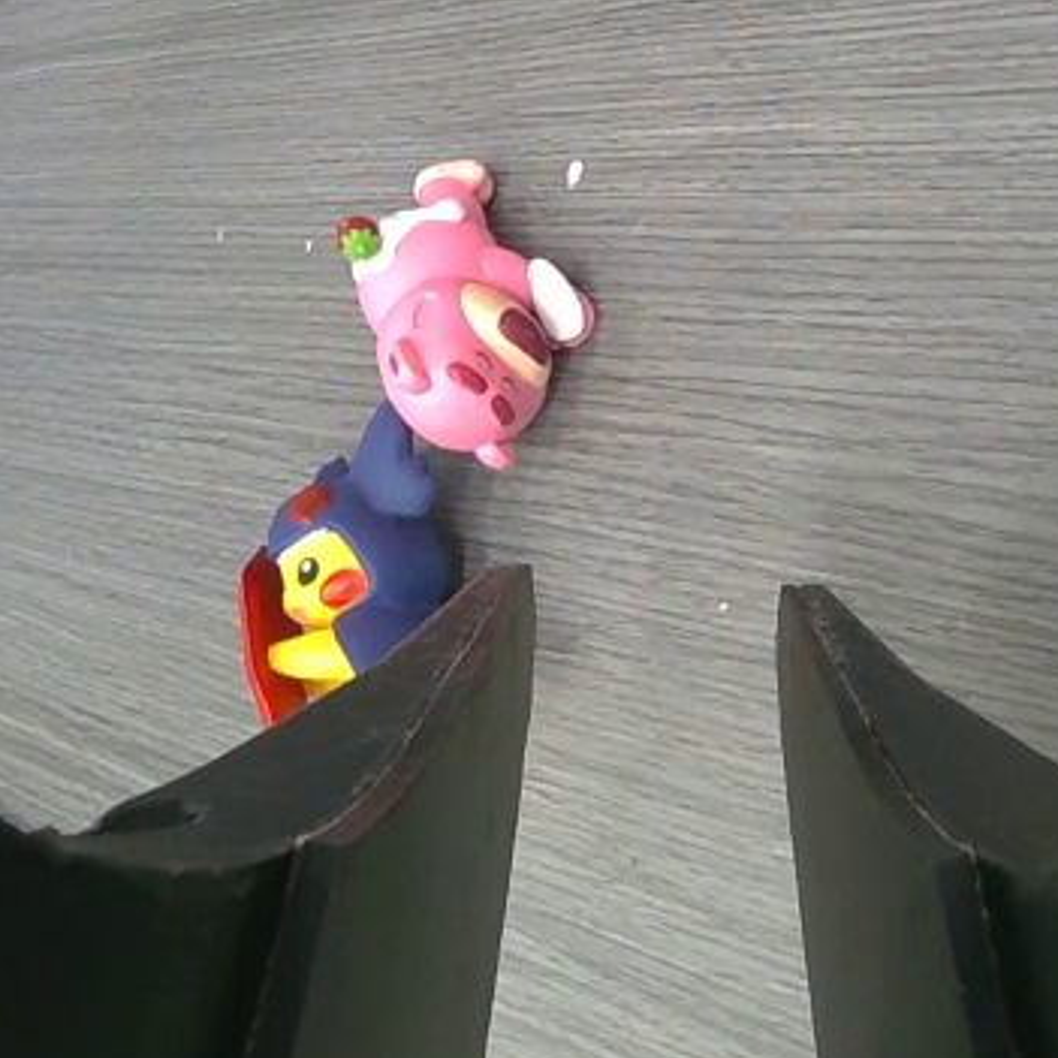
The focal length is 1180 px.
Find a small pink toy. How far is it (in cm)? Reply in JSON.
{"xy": [468, 314], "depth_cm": 22.2}
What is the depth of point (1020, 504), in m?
0.195
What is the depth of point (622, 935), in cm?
22.9
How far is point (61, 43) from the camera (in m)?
0.352
